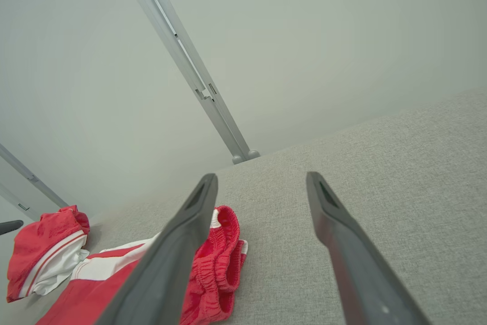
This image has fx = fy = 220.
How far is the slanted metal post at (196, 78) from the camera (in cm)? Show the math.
Real span ≈ 7.5 cm
Opposite edges: (188, 84), (208, 72)
Span in pixels = √((208 - 188)² + (84 - 72)²) = 23 px
Depth = focal length · real span / span in pixels = 220 · 7.5 / 23 = 71.7 cm
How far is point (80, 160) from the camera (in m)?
0.957
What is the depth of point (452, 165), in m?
0.247
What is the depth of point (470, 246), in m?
0.177
